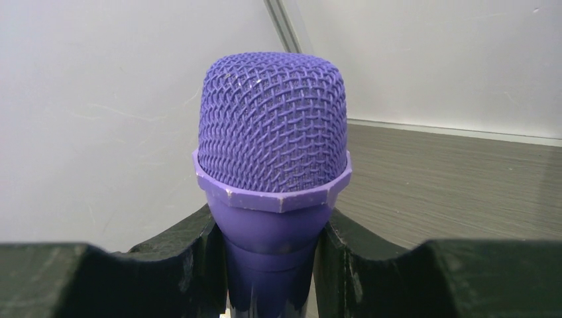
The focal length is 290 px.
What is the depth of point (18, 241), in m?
0.445
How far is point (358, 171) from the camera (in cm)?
66.9
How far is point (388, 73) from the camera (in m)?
0.651
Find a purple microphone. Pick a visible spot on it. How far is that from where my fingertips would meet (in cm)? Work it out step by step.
Where the fingertips would meet: pixel (271, 197), depth ≈ 14.9 cm
Purple microphone: pixel (272, 161), depth ≈ 7.5 cm
Forward = object depth − fingertip depth = 7.5 − 14.9 = -7.4 cm
Right of the fingertips ≈ 0.2 cm
Down from the fingertips ≈ -1.8 cm
Distance = √(forward² + right² + down²) = √((-7.4)² + 0.2² + (-1.8)²) = 7.6 cm
